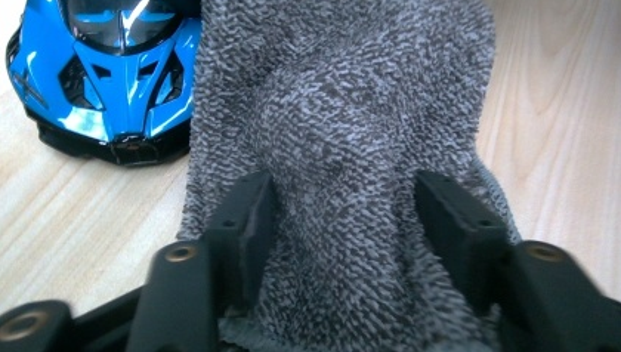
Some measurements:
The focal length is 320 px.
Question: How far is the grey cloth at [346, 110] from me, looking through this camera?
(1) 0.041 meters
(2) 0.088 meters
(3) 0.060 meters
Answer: (2)

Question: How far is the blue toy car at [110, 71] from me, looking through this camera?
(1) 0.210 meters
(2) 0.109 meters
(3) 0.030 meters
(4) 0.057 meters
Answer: (2)

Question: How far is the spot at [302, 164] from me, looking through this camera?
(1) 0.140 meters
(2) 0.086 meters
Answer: (2)

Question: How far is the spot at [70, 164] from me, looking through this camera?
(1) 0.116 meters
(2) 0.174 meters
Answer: (1)

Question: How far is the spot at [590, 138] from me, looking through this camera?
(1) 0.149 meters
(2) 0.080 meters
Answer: (1)

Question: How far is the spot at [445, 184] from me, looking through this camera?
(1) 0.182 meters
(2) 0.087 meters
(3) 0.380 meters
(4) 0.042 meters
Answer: (2)

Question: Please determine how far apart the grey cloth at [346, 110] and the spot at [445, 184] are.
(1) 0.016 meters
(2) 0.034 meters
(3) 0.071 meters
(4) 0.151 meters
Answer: (2)

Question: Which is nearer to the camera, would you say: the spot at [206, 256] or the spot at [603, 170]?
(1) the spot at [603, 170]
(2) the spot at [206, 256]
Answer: (2)

